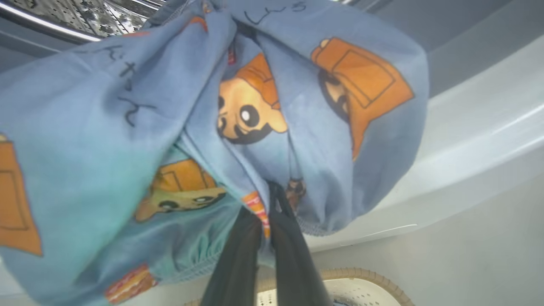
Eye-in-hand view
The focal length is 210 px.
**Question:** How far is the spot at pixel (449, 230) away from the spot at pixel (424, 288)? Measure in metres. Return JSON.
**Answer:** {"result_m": 0.12}

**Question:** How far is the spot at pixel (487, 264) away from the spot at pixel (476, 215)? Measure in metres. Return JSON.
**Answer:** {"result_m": 0.09}

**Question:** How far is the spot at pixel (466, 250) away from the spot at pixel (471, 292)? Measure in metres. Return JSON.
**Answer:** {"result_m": 0.07}

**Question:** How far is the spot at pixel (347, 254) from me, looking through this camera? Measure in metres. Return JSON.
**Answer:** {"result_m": 0.36}

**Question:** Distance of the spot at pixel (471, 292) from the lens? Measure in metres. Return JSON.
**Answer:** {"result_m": 0.33}

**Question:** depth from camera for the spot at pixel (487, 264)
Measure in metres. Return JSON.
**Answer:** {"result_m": 0.35}

